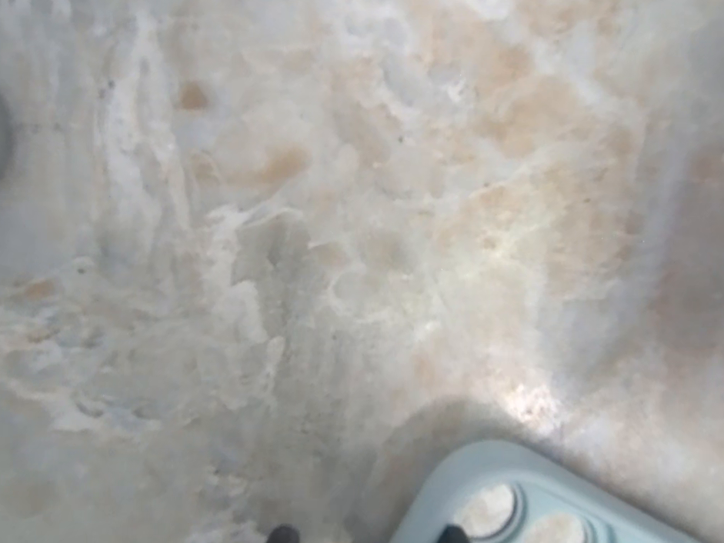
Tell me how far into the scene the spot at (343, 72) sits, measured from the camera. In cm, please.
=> Approx. 8.5 centimetres
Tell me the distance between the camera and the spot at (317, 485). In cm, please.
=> Approx. 9.8 centimetres
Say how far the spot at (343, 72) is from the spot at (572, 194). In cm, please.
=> Approx. 4.5 centimetres
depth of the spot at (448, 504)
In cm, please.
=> Approx. 10.0 centimetres
